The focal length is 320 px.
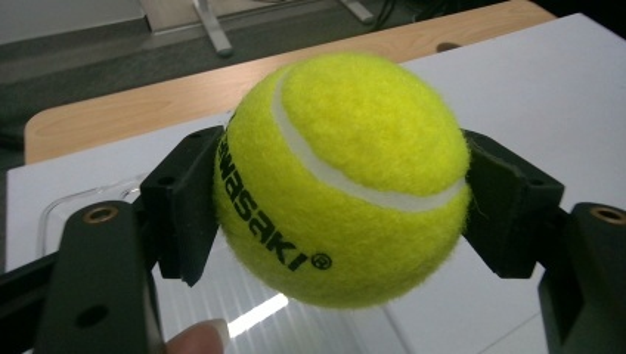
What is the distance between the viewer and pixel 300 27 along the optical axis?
5.337 feet

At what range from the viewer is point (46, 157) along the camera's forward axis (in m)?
0.318

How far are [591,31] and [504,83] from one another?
0.242 m

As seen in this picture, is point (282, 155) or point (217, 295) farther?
point (217, 295)

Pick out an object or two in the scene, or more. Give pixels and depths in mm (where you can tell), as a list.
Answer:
- clear tray [65,207]
- yellow tennis ball [343,177]: 70 mm

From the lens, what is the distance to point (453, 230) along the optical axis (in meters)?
0.080

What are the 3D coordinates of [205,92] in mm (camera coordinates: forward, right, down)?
(388, -128, -102)

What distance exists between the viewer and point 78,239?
6.6 centimetres

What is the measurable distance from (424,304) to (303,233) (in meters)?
0.208

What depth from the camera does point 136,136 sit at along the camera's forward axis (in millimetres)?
315

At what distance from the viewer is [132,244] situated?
65 mm

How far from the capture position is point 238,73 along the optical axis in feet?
1.343

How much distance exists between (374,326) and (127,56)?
1.577 meters

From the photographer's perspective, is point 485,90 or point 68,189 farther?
point 485,90

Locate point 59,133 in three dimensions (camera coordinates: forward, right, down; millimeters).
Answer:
(336, -267, -46)

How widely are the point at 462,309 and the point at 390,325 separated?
0.196 ft

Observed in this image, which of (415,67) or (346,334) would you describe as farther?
(415,67)

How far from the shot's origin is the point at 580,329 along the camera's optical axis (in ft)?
0.196
